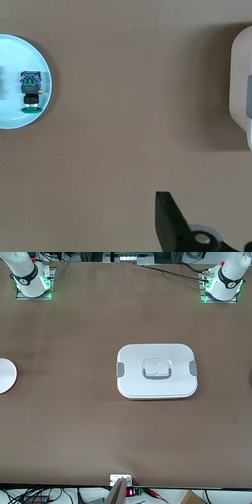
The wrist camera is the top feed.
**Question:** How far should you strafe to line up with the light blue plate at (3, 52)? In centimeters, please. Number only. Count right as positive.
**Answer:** -15.9

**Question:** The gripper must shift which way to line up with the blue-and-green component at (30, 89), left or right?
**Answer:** left

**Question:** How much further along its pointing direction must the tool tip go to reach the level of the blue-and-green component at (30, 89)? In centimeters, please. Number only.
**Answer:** 37.7

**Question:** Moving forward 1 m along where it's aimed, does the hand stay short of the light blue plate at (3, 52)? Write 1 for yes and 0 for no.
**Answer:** 0

